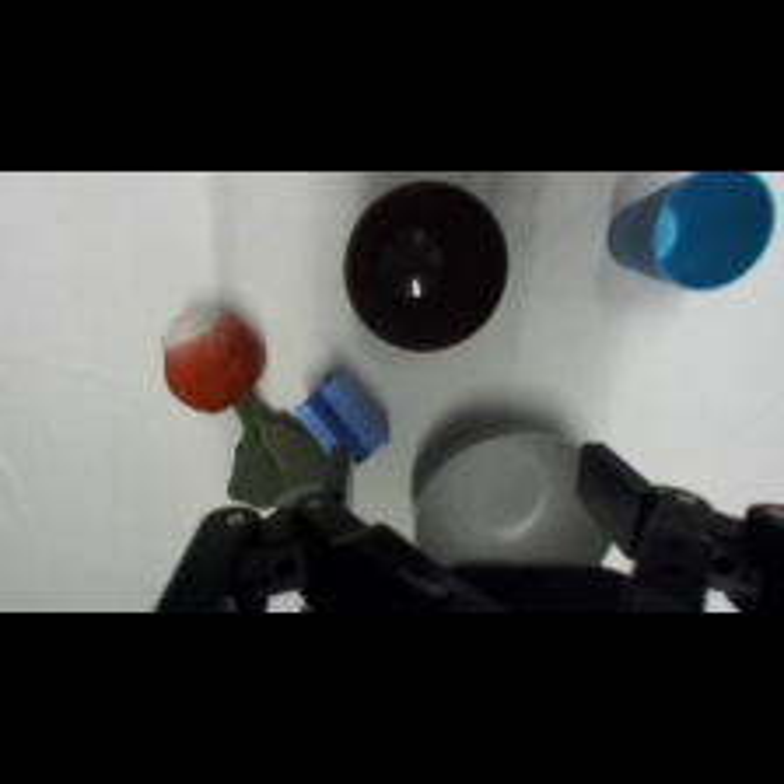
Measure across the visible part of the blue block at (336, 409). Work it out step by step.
Actual span ≈ 7.2 cm
Edge pixels: (315, 388), (376, 450)
Apparent span = √((376 − 315)² + (450 − 388)²) = 87 px
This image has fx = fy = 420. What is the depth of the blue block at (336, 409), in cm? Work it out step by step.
Depth = focal length × actual span ÷ apparent span = 420 × 7.2 ÷ 87 = 34.8 cm
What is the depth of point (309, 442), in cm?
39.5
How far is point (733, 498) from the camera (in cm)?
43.2
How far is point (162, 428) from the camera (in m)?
0.41
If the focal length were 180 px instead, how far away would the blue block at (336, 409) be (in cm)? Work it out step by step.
Depth = focal length × actual span ÷ apparent span = 180 × 7.2 ÷ 87 = 14.9 cm
